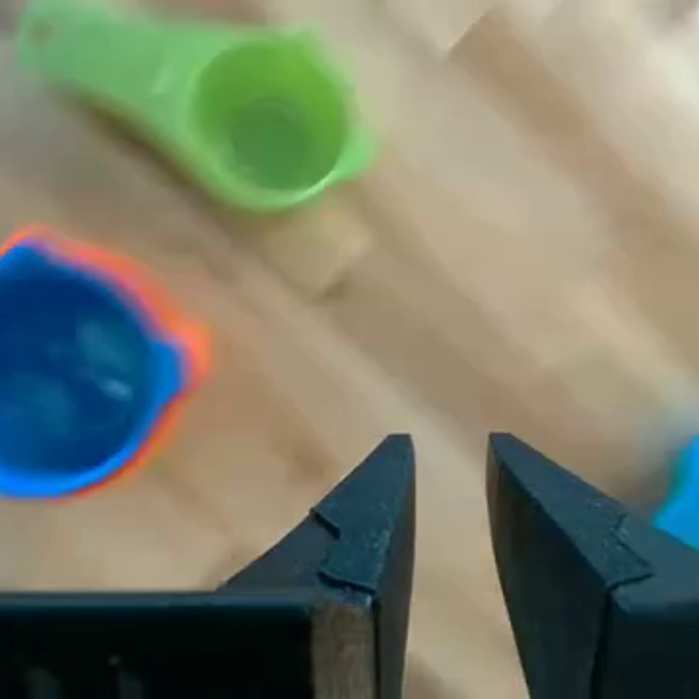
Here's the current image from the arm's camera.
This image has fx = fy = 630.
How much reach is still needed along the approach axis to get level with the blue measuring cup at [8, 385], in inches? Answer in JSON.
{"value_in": 3.7}
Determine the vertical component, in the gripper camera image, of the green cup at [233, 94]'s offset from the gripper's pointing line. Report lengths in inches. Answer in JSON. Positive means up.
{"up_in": 2.5}
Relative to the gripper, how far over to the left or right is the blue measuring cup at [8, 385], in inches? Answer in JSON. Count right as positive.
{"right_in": -5.5}
